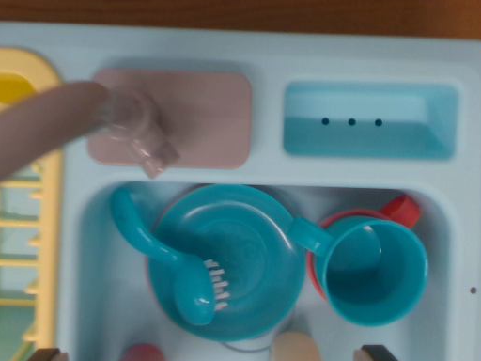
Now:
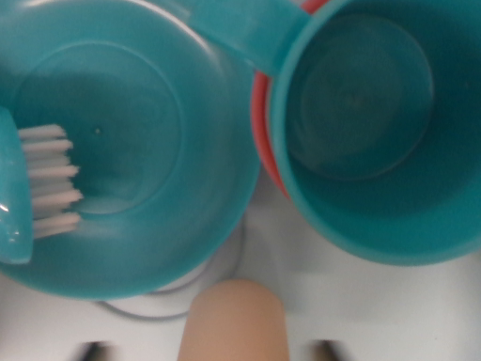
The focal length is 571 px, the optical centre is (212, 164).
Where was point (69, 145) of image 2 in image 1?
[223, 271]
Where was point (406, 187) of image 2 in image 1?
[370, 291]
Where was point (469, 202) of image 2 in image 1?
[394, 301]
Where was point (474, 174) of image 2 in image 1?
[396, 289]
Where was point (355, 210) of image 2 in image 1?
[349, 302]
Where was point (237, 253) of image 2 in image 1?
[291, 318]
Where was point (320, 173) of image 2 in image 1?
[333, 283]
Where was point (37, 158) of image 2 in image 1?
[213, 278]
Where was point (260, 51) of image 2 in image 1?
[317, 250]
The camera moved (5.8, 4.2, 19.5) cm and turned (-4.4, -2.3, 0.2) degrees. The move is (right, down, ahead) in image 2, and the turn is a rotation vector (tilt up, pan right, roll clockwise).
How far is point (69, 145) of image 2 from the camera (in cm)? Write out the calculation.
Same point in image 1: (223, 271)
Lens distortion: small
With the camera's turn undone = (223, 271) rotated by (4.4, 2.3, -0.2) degrees = (246, 226)
Shift in x = 246 - 69 = 177 px
Pixels from centre = 246 - 212 = 34 px
Depth = (focal length * move right - pixels from centre * move ahead) / shift = (571 * 5.8 - 34 * 19.5) / 177 = (3311.8 - 663) / 177 = 2648.8 / 177 = 15.0 cm
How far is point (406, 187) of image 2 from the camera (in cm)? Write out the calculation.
Same point in image 1: (370, 291)
Lens distortion: small
With the camera's turn undone = (370, 291) rotated by (4.4, 2.3, -0.2) degrees = (393, 246)
Shift in y = 246 - 187 = 59 px
Pixels from centre = 246 - 164 = 82 px
Depth = (focal length * move down - pixels from centre * move ahead) / shift = (571 * 4.2 - 82 * 19.5) / 59 = (2398.2 - 1599) / 59 = 799.2 / 59 = 13.5 cm
